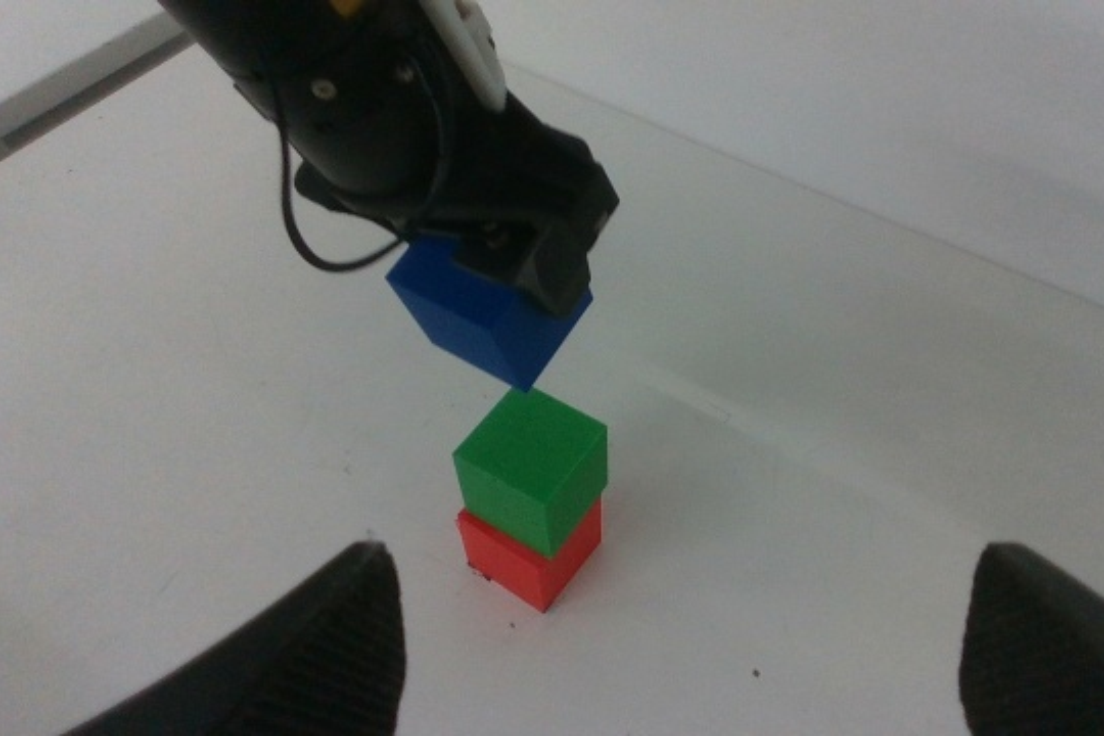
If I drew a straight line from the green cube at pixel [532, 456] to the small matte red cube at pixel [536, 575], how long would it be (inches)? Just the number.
2.7
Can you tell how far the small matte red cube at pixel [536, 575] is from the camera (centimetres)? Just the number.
43.7
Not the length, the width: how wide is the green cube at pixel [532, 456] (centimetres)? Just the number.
6.5
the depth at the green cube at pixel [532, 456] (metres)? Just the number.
0.402
